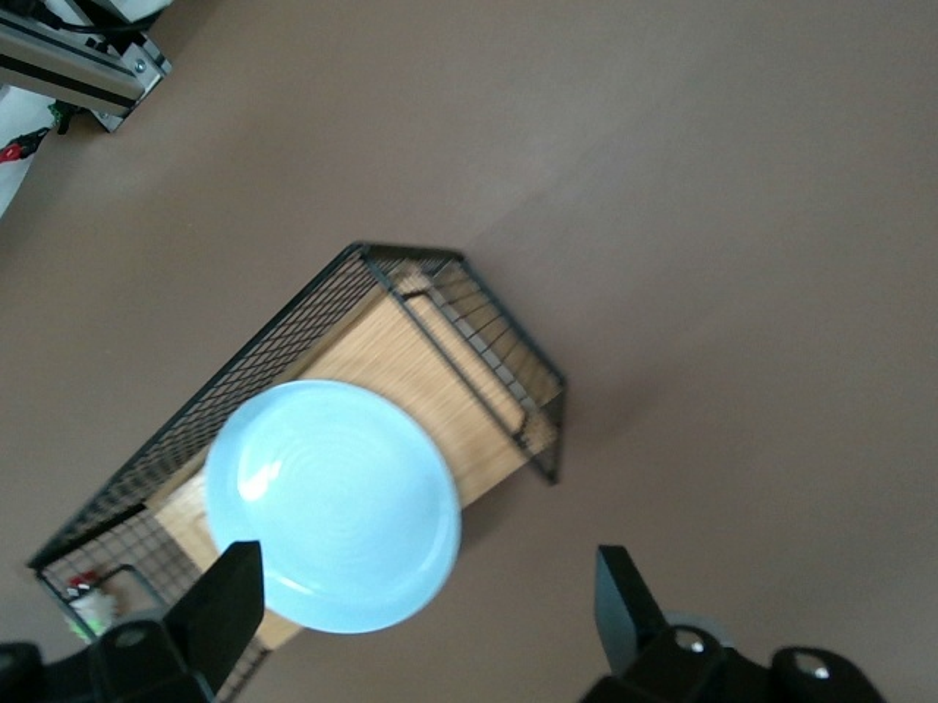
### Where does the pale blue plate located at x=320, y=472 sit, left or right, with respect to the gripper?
Left.

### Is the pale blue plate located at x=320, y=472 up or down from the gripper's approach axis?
Down.

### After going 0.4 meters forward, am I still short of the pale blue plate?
No.

